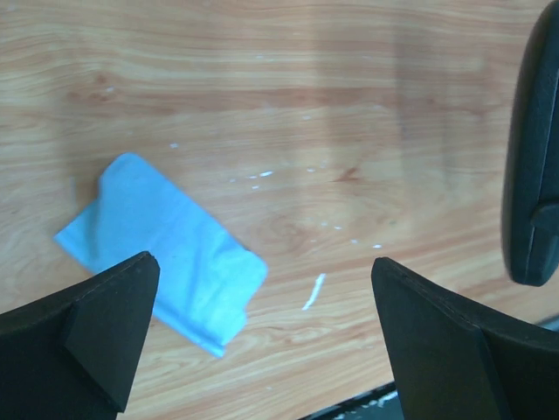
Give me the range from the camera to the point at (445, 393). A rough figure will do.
4 inches.
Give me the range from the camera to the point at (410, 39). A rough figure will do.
13 inches.
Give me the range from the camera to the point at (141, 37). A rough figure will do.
9 inches.
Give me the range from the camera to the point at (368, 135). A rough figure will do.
13 inches.
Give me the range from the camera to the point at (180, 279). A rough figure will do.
10 inches.
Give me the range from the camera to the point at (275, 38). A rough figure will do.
11 inches.
